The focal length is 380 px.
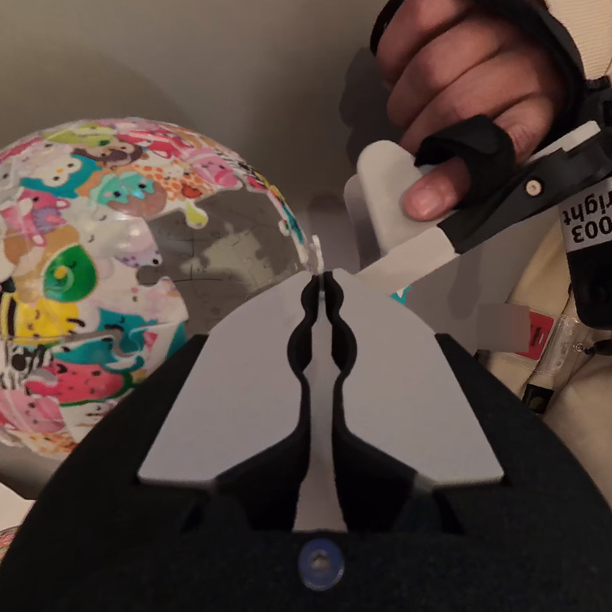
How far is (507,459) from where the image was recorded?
6.4 cm

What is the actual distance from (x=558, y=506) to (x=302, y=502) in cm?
31.6

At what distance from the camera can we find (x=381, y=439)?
0.069m

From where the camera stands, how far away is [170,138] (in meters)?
0.114

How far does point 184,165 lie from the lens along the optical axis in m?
0.109

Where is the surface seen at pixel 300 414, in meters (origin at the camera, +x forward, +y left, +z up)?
(0.074, 0.001, -0.021)

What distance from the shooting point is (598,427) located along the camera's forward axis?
376mm

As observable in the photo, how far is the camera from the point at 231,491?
2.52 inches

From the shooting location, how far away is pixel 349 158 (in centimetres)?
24.3

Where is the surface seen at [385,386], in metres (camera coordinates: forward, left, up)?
(0.080, -0.017, -0.017)

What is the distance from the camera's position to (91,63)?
178mm

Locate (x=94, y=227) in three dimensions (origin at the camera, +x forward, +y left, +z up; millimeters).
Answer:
(94, 51, 19)

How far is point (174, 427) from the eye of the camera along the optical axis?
0.073m
